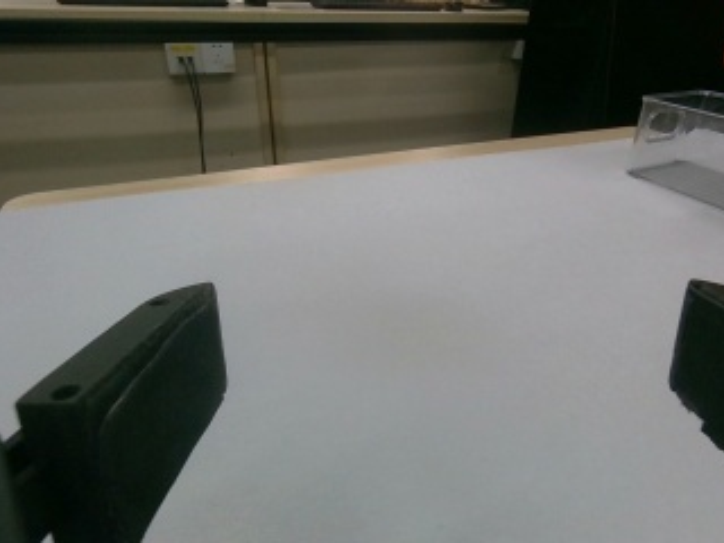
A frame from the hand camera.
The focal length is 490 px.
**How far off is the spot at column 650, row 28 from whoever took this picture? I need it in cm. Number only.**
123.3

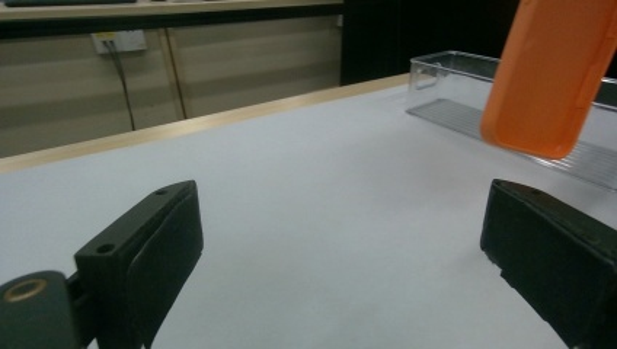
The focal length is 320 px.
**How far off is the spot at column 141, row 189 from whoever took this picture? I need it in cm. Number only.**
29.5

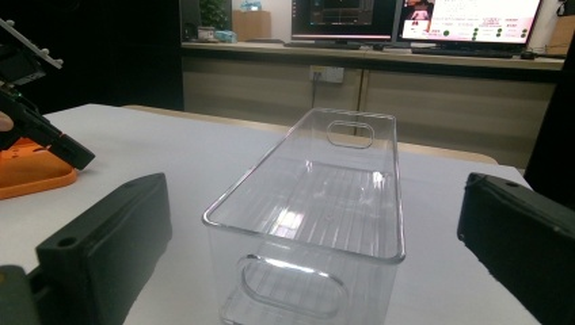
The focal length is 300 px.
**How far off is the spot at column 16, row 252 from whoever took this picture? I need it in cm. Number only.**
22.6

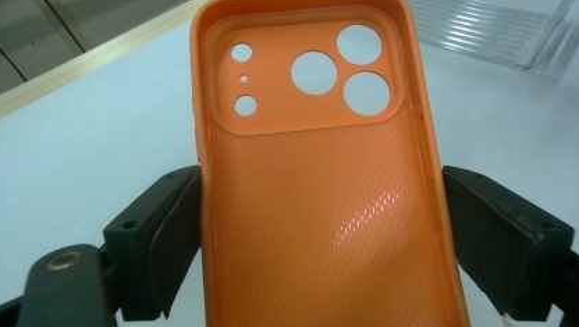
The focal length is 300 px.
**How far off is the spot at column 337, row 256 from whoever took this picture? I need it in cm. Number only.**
8.7

